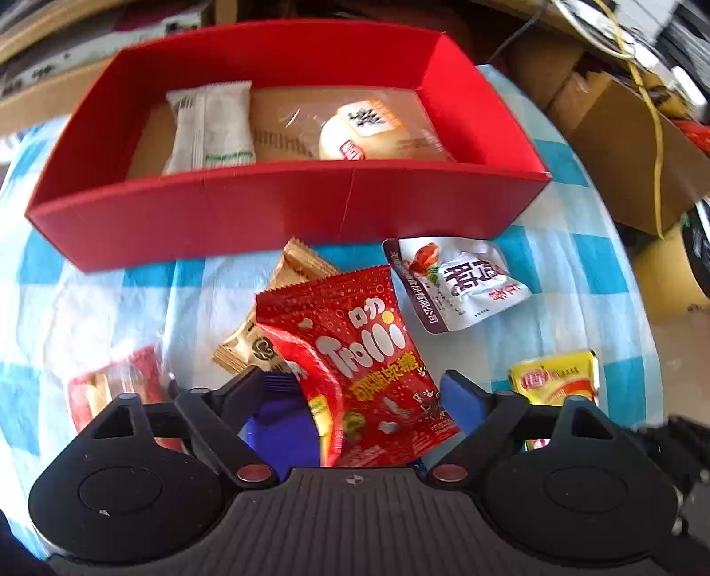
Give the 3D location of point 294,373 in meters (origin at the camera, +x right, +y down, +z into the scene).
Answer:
(-0.026, 0.032, 0.138)

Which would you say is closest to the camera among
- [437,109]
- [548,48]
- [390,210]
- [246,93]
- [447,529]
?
[447,529]

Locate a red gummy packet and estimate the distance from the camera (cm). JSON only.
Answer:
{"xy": [355, 363], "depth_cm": 14.3}

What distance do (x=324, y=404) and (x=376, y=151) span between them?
13.5 centimetres

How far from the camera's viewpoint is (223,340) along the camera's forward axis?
0.17 m

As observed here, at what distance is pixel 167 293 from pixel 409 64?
0.28m

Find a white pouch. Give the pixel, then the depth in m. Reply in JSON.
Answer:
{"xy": [452, 283], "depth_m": 0.184}

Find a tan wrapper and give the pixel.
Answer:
(291, 278)

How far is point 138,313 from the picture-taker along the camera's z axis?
16.1 cm

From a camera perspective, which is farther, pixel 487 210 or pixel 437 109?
pixel 437 109

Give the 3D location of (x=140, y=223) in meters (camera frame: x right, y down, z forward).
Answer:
(-0.102, -0.036, 0.132)

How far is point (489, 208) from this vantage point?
0.581ft

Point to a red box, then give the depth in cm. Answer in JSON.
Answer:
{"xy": [284, 208], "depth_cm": 14.8}

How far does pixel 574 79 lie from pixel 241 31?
42.0 centimetres

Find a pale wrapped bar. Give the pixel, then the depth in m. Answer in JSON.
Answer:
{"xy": [211, 129], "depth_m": 0.190}

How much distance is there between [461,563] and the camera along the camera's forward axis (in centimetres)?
3.7

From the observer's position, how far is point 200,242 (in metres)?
0.16

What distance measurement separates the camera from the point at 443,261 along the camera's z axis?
196mm

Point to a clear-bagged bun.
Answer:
(377, 132)

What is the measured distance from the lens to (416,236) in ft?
0.65

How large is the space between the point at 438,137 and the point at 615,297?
20.6 cm

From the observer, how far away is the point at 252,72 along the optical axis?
226 millimetres

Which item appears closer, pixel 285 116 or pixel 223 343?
pixel 223 343
